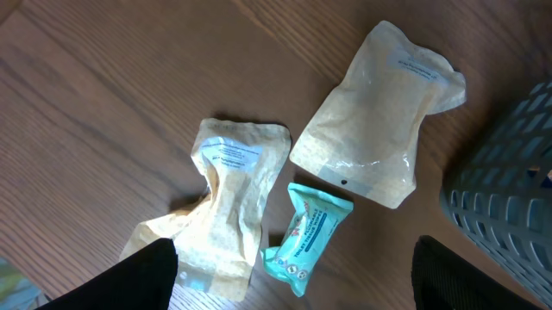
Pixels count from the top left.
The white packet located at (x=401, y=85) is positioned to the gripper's right.
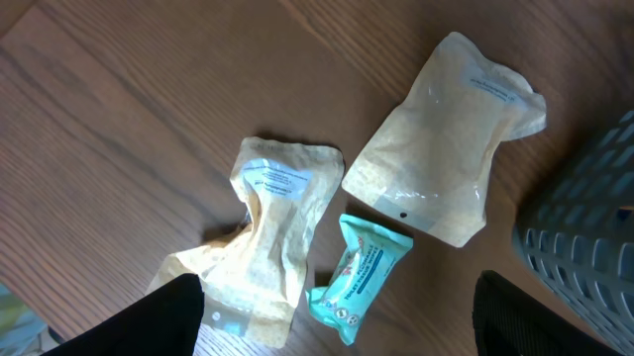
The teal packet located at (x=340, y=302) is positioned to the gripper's right.
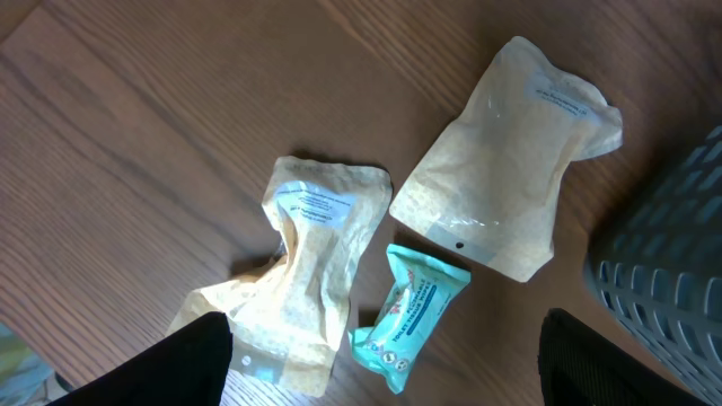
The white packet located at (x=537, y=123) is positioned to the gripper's right.
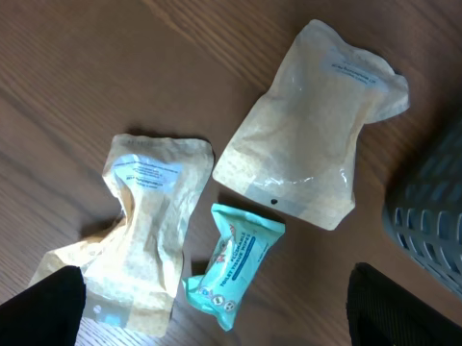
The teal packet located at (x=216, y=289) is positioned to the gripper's right.
